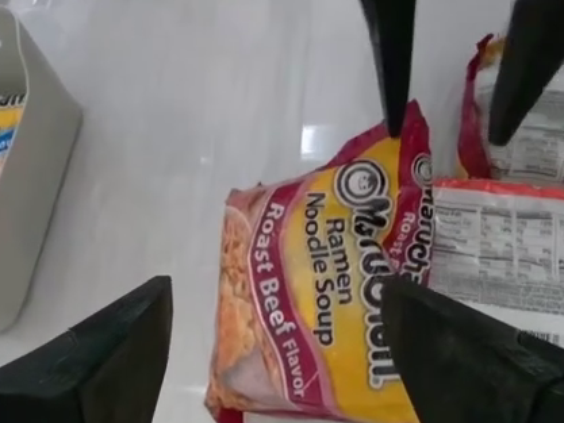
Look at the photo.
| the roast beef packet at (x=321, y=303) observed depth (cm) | 18.5 |
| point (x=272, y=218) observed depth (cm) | 20.1 |
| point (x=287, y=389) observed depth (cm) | 17.9 |
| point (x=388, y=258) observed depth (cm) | 18.3 |
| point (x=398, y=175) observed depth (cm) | 19.2 |
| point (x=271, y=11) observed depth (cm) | 32.1 |
